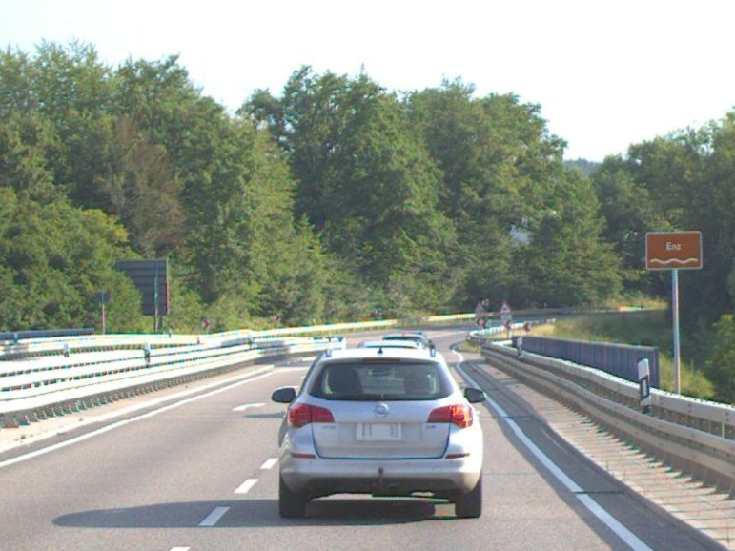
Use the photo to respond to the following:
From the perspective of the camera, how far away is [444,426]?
26.9 meters

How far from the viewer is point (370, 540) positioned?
2675cm

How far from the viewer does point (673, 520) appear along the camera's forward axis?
29401mm

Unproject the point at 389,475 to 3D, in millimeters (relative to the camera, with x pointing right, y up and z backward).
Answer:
(178, -1633, -26813)

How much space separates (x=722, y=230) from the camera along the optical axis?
53.1 meters

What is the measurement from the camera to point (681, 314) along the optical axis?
53.1 metres

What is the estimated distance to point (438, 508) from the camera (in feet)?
91.2

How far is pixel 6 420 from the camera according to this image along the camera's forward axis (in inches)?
1962

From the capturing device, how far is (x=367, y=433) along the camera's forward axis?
26.9m

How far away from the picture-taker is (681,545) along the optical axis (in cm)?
2571
